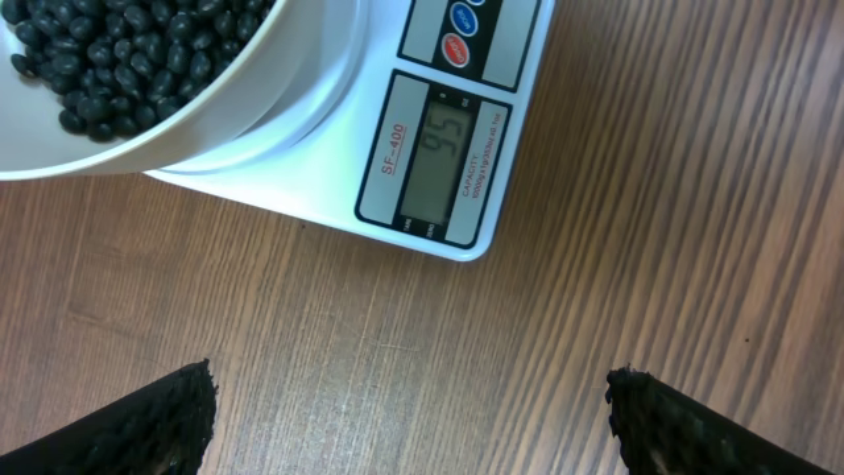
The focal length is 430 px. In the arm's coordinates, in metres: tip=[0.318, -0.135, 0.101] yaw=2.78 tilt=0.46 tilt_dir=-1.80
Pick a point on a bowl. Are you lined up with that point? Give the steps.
Bowl: pixel (42, 152)
Where the gripper would land: (437, 309)
Error right in the image: about -0.135 m
Error up in the image: about 0.063 m
Image right, in the arm's axes = (cos(yaw), sin(yaw)) = (cos(2.78), sin(2.78)) = (-0.935, 0.354)
Image up, in the arm's axes = (-sin(yaw), cos(yaw)) = (-0.354, -0.935)
Move = error right * image right + error up * image up = -0.135 * (-0.935, 0.354) + 0.063 * (-0.354, -0.935) = (0.104, -0.107) m
Goal = tip + move = (0.318, -0.135) + (0.104, -0.107) = (0.422, -0.242) m
Length of the move = sqrt(0.104^2 + (-0.107)^2) = 0.149 m
Lined up (within 0.02 m)? 0.149 >= 0.02, so no
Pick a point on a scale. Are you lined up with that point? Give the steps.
Scale: pixel (376, 156)
Where the gripper would land: (437, 309)
Error right in the image: about -0.026 m
Error up in the image: about 0.069 m
Image right, in the arm's axes = (cos(yaw), sin(yaw)) = (cos(2.78), sin(2.78)) = (-0.935, 0.354)
Image up, in the arm's axes = (-sin(yaw), cos(yaw)) = (-0.354, -0.935)
Move = error right * image right + error up * image up = -0.026 * (-0.935, 0.354) + 0.069 * (-0.354, -0.935) = (0.000, -0.074) m
Goal = tip + move = (0.318, -0.135) + (0.000, -0.074) = (0.318, -0.209) m
Length of the move = sqrt(0.000^2 + (-0.074)^2) = 0.074 m
Lined up (within 0.02 m)? 0.074 >= 0.02, so no
